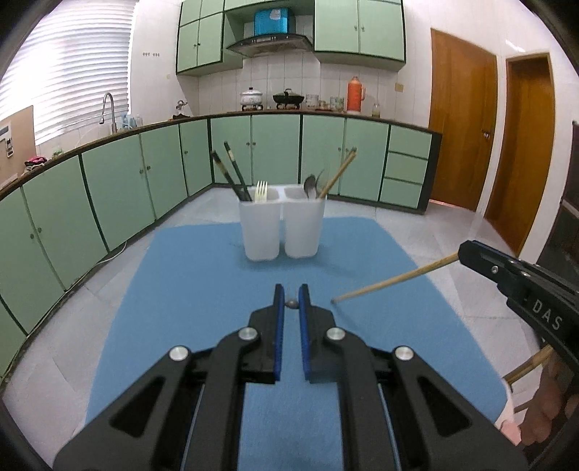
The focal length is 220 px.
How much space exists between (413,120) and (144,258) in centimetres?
242.5

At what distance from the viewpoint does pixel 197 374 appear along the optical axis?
62mm

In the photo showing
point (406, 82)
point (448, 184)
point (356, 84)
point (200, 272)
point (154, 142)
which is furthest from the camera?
point (448, 184)

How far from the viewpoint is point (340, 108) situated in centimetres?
159.9

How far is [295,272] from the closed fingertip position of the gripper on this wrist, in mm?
257

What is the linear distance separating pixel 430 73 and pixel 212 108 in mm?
2510

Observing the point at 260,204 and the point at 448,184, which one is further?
the point at 448,184

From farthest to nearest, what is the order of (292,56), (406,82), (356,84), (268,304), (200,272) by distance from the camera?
(292,56), (406,82), (356,84), (200,272), (268,304)

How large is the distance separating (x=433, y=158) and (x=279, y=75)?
174.3 cm

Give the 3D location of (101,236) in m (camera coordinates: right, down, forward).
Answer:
(-1.199, -0.010, 1.026)

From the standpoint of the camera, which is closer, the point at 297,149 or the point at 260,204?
the point at 260,204

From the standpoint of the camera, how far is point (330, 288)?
0.35 m

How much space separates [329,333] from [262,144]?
6.566 ft

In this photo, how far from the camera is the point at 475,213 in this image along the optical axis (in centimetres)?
197.6

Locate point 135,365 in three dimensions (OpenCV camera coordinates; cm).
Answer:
(-20.7, 16.8, 20.5)

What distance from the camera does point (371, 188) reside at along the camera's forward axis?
1788mm

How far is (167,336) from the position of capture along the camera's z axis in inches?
10.01

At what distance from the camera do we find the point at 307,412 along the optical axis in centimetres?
18.4

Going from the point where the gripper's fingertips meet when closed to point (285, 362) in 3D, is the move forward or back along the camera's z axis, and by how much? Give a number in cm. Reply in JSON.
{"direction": "forward", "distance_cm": 10.9}

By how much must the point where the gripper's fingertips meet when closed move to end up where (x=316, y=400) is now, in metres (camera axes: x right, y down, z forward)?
(0.028, 0.144, 0.065)

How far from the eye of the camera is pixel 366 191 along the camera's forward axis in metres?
1.81

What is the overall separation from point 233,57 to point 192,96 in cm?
73.6

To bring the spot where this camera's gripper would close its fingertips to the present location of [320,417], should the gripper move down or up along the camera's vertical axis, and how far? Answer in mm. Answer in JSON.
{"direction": "down", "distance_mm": 155}

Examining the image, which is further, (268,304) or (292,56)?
(292,56)

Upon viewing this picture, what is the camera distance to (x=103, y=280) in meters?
0.96

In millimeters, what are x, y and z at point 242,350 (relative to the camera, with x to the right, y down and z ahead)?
(-17, 39, 69)

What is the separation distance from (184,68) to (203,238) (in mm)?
2379
